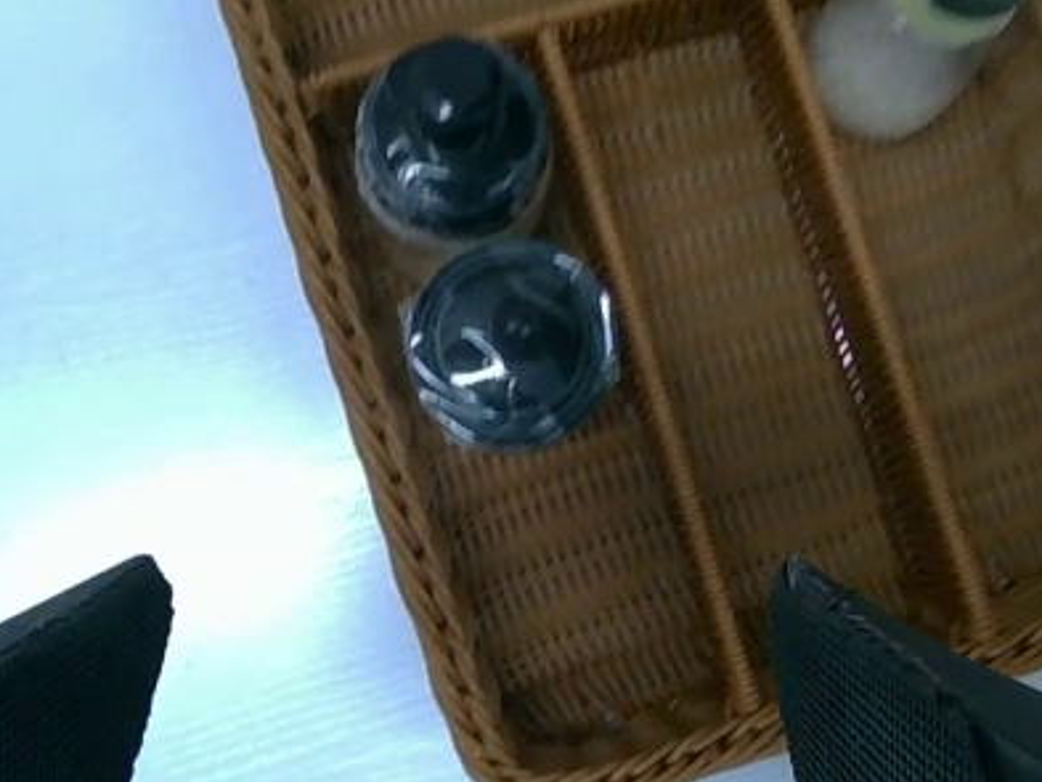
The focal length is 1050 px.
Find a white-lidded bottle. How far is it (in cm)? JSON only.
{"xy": [908, 27], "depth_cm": 34.1}
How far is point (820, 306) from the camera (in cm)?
41.4
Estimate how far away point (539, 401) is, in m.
0.30
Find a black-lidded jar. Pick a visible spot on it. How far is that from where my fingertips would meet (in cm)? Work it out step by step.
Where the fingertips would meet: pixel (461, 571), depth ≈ 14.9 cm
Black-lidded jar: pixel (513, 324), depth ≈ 30.0 cm
Forward = object depth - fingertip depth = 30.0 - 14.9 = 15.1 cm
Right of the fingertips ≈ 0.9 cm
Down from the fingertips ≈ -5.4 cm
Distance = √(forward² + right² + down²) = √(15.1² + 0.9² + (-5.4)²) = 16.1 cm
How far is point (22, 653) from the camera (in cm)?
10.5
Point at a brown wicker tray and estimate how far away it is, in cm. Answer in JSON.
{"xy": [1024, 473], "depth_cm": 41.6}
